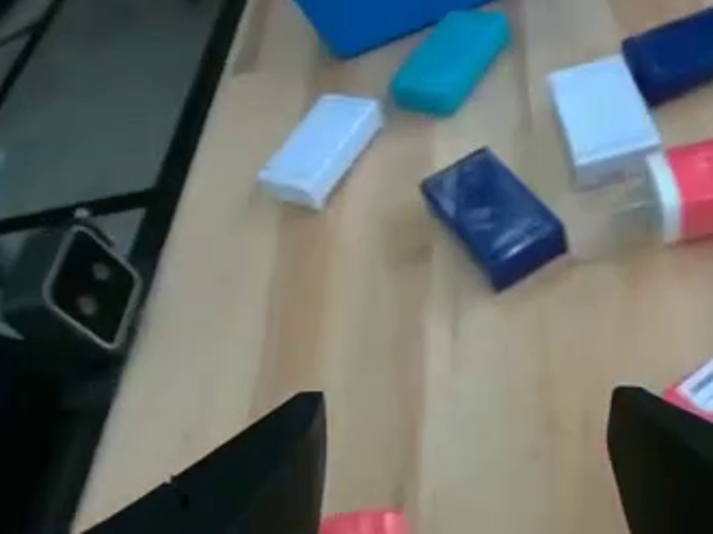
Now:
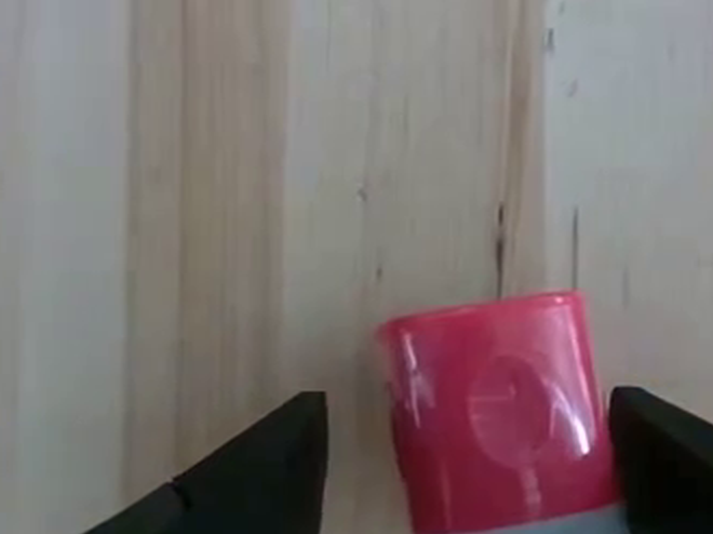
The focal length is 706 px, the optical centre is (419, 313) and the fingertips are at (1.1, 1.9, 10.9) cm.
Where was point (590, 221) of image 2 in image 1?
[442, 495]
